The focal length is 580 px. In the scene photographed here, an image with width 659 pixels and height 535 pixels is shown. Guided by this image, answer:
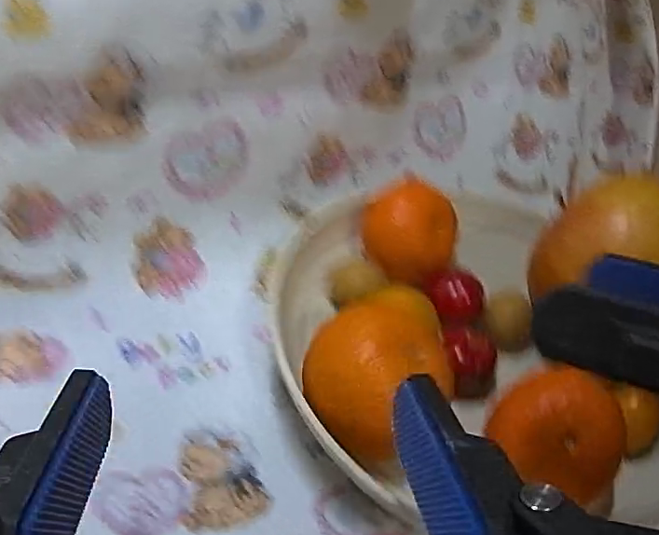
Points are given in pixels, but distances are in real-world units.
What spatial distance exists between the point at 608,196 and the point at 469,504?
0.520 ft

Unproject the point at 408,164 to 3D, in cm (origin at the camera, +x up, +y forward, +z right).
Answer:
(5.2, 29.0, 4.1)

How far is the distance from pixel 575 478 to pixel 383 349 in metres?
0.074

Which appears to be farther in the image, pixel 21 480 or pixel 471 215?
pixel 471 215

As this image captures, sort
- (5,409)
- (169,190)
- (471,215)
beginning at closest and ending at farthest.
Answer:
(5,409) < (169,190) < (471,215)

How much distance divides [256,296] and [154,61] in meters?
0.105

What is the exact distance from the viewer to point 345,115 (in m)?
0.253

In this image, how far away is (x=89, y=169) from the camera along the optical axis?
19.2 cm

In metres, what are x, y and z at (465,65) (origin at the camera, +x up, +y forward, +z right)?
(0.105, 0.285, 0.074)

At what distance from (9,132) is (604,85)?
0.382 m

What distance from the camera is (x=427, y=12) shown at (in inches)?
9.82

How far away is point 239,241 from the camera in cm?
24.8

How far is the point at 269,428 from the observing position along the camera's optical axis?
0.193 meters

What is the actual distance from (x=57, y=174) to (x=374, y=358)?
126 mm

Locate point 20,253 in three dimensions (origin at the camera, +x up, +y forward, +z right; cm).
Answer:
(0.4, 19.2, -11.5)

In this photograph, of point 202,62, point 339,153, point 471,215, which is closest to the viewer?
point 202,62

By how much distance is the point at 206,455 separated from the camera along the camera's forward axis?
179 mm

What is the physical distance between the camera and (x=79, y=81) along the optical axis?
17.2 cm

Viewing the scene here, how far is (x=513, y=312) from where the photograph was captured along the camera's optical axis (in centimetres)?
22.4

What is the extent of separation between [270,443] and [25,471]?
117 millimetres

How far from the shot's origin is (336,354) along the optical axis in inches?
6.71

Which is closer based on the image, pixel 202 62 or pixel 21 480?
pixel 21 480

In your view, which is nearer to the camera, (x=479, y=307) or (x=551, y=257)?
(x=551, y=257)
